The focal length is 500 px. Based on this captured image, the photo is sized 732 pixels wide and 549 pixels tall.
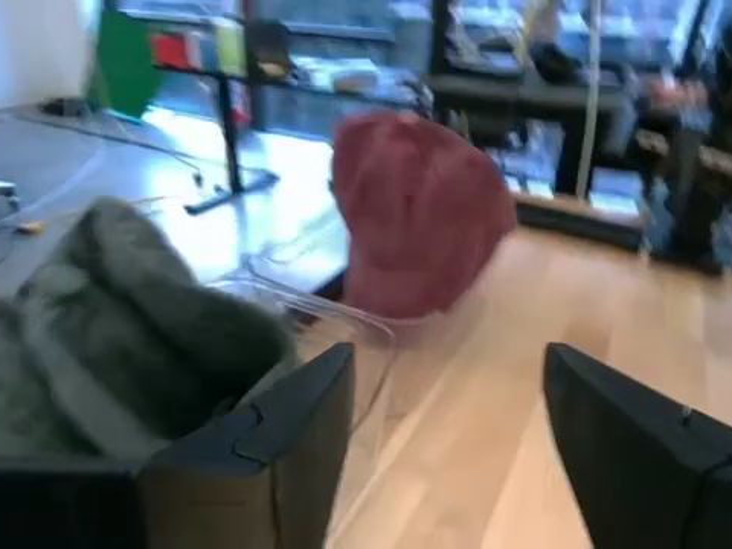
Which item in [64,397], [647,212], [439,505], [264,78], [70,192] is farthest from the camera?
[70,192]

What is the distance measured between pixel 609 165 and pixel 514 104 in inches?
9.33

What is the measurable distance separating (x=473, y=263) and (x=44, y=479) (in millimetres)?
461

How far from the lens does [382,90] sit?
2.188 m

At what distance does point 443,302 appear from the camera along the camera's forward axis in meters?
0.483

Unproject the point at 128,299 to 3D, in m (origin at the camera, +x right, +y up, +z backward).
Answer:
(-0.096, -0.010, -0.206)

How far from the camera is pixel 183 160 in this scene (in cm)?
396.8

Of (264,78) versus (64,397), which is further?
(264,78)

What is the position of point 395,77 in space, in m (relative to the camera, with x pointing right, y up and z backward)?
(0.147, 0.956, -2.390)

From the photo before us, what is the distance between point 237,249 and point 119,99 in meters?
3.054

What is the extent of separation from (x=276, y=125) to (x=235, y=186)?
49.33 inches

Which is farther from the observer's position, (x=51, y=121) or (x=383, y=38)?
(x=51, y=121)

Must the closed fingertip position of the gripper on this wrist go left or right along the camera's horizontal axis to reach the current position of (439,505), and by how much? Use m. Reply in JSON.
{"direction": "right", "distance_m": 0.034}

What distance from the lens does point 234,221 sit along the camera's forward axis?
3.059 meters

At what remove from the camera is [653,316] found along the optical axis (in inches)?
22.06

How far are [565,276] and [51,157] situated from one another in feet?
14.108

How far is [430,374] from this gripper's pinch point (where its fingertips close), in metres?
0.365

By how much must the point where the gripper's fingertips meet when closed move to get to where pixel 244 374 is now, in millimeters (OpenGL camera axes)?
(-67, -21, -99)

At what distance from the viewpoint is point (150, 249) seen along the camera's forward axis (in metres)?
0.209

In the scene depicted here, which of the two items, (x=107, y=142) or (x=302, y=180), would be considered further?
(x=107, y=142)

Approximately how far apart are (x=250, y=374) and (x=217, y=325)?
0.082 feet

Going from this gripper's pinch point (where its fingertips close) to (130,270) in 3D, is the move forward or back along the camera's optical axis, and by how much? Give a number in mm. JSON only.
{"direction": "forward", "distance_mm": 95}

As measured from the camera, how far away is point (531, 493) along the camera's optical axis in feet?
1.132

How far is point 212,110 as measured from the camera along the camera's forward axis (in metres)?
4.783

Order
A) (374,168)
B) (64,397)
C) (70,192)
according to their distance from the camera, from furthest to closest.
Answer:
(70,192) → (374,168) → (64,397)

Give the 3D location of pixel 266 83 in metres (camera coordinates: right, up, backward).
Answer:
(-0.490, 0.946, -2.483)

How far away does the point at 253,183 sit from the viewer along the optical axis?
3.587 metres
